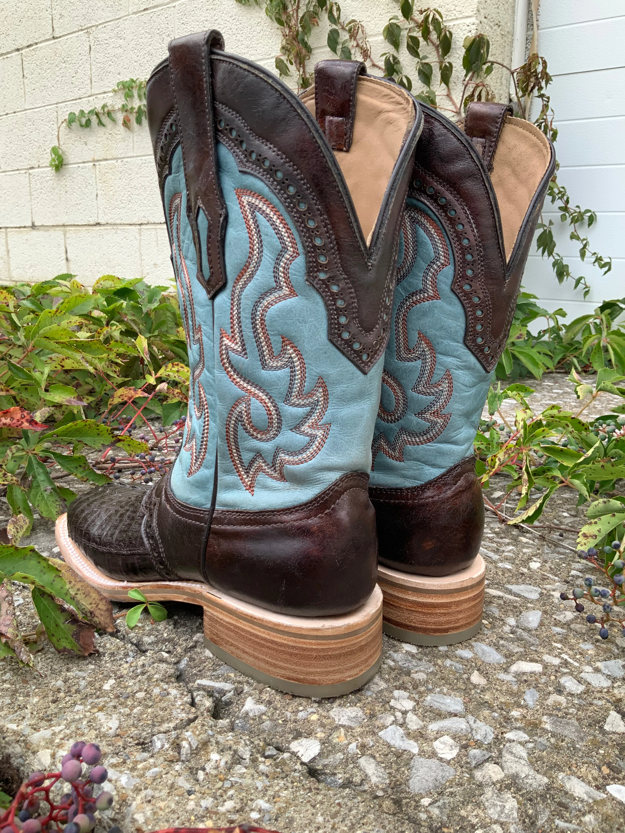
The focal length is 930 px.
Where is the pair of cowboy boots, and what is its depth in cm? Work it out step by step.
Position in the image: (322, 361)
Endpoints: (288, 686), (352, 62)
Size in the image = √((352 − 288)² + (686 − 62)²) = 627 px
Physical size ≈ 34.0 cm
Distance from the camera = focal length × physical size ÷ size in the image = 930 × 34.0 ÷ 627 = 50.4 cm
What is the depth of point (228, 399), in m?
0.50
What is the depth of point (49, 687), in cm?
49.0
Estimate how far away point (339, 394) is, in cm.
48.7
